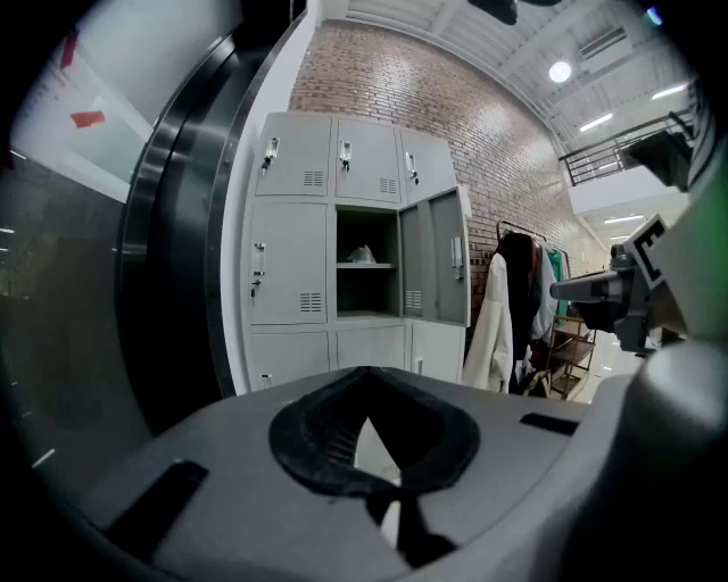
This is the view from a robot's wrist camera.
Prompt: If I'm looking through this camera, how far away is the surface at 444,347? Reply in plain English.
Response: The estimated depth of the surface at 444,347 from the camera is 69.0 centimetres.

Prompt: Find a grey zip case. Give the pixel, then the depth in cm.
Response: I can't find the grey zip case in this picture.

Prompt: Give the pixel coordinates of the open door.
Response: 435,258

